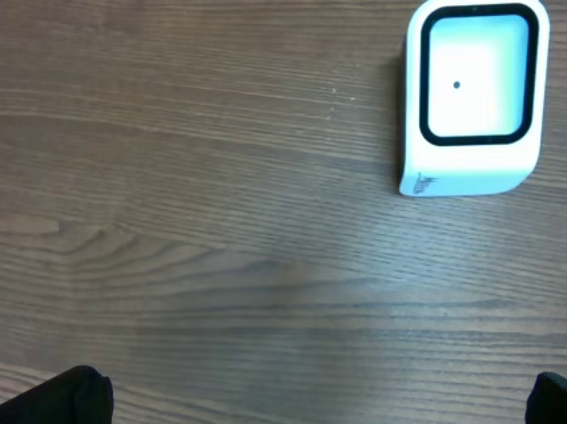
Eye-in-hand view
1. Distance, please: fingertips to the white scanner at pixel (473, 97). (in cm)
24.1 centimeters.
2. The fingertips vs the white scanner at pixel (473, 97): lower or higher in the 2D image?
Lower.
